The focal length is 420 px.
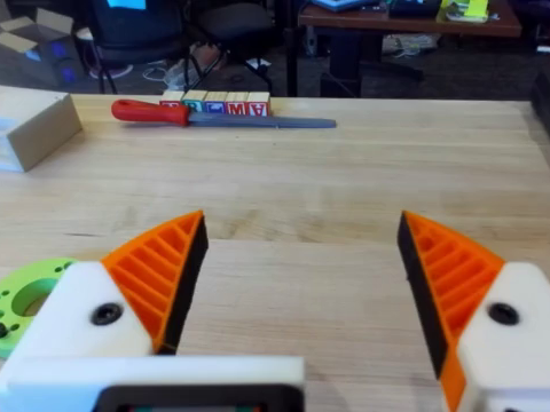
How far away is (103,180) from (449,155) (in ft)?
1.359

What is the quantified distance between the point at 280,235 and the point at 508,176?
27.6cm

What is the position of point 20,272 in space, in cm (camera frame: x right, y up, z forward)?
(-21.3, -5.6, 36.2)

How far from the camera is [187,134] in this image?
1.865 feet

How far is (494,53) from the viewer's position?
310.1 centimetres

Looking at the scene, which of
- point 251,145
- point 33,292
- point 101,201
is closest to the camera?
point 33,292

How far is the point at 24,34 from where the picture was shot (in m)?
2.925

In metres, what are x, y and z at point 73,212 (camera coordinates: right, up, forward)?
(-0.211, -0.007, 0.450)

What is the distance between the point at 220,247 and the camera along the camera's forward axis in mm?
400

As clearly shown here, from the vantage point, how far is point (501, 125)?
55.4cm

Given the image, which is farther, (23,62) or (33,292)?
(23,62)

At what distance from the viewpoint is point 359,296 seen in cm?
34.9

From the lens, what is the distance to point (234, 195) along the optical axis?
462 mm

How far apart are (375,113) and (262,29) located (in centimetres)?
205.3

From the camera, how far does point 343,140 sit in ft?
1.774

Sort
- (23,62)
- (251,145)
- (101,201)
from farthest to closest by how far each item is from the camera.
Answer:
(23,62) → (251,145) → (101,201)

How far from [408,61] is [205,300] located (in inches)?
121.96

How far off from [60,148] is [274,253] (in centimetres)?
34.1

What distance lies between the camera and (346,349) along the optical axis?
313mm

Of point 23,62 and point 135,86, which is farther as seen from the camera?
point 23,62

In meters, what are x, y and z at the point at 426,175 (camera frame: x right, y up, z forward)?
(0.175, 0.035, 0.474)

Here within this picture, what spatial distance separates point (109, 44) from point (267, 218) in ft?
6.453

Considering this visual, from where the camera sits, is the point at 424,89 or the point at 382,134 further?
the point at 424,89
